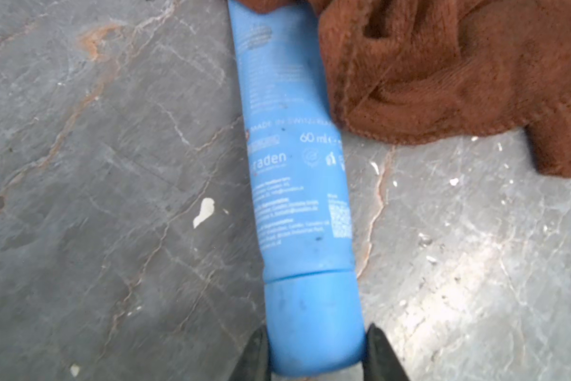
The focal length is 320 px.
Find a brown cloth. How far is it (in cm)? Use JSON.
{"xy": [494, 23], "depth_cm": 14.1}
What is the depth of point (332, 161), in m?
0.105
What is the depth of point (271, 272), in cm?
9.0
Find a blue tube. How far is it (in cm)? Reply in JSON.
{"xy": [298, 177], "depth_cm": 9.7}
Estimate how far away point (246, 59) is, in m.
0.122
